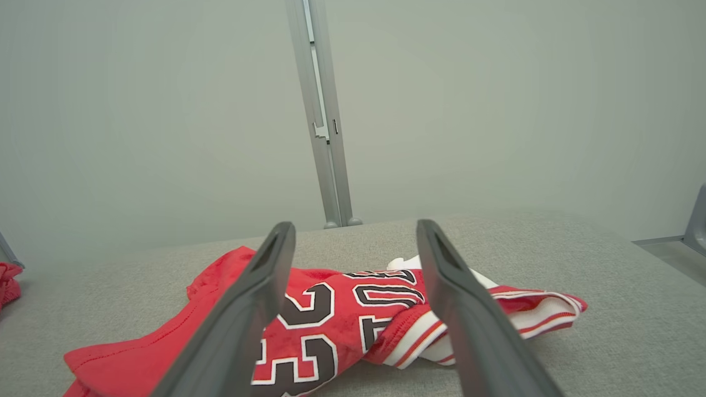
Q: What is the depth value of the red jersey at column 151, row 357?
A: 23.4 centimetres.
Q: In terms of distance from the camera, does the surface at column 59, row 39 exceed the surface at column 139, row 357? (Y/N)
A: Y.
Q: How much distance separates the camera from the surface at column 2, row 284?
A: 38.8 centimetres.
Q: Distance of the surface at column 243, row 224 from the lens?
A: 82.1 centimetres.
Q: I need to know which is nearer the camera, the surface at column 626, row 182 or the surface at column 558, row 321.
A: The surface at column 558, row 321.
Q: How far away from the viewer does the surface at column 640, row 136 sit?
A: 75.7 centimetres.
